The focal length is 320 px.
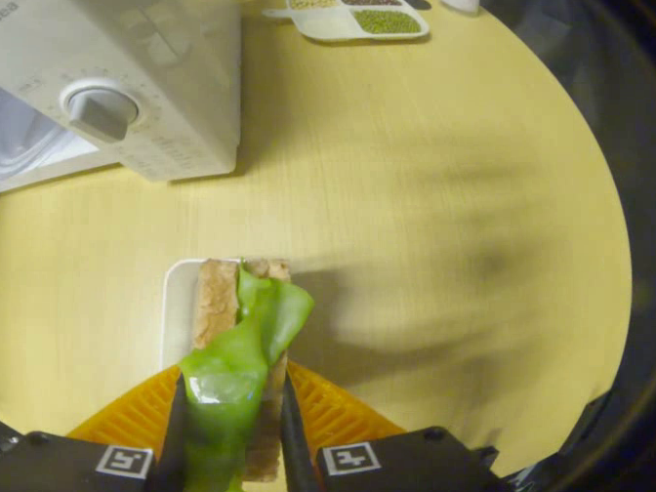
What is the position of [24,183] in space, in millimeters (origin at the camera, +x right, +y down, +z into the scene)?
(-349, -88, 234)

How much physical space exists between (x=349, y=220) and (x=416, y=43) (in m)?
0.25

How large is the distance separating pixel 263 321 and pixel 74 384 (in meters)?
0.26

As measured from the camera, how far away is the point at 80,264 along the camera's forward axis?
9.27 inches

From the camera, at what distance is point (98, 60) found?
3.38 inches

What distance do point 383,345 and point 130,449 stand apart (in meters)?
0.19

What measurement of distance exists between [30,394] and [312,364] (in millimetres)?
344

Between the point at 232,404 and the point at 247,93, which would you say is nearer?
the point at 232,404

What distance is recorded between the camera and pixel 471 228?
0.23 meters

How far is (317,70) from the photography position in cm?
26.5

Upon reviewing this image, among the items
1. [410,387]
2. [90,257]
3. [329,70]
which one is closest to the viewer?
[410,387]

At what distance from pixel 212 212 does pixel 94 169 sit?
0.536 ft

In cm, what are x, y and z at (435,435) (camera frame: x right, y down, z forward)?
(3.9, 6.3, 7.5)

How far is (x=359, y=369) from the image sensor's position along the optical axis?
0.21 meters

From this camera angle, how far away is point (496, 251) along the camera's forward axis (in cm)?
22.5

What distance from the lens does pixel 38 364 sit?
21.3 centimetres

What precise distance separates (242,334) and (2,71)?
7.33 inches

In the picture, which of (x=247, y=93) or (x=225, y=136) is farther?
(x=247, y=93)

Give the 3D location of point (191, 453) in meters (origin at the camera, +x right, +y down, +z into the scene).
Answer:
(-0.044, 0.093, 0.088)

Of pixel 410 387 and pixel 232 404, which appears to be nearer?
pixel 232 404

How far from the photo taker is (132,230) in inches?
9.46

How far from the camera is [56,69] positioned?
0.08 m

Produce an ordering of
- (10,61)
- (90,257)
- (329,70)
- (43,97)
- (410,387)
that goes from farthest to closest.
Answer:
(329,70) → (90,257) → (410,387) → (43,97) → (10,61)
